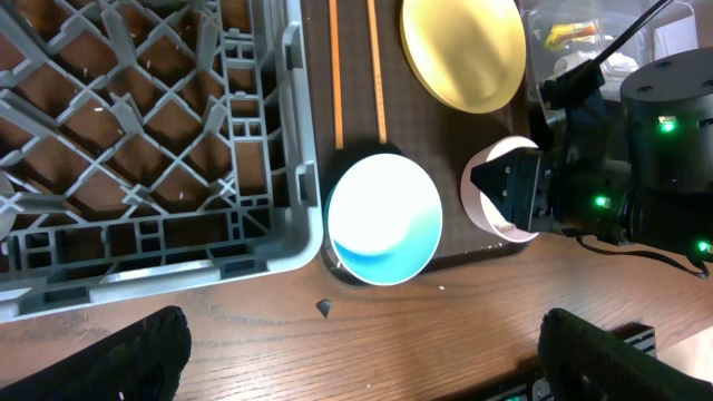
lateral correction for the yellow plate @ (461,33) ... right
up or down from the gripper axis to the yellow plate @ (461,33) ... up
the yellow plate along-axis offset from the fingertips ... 40.6 centimeters
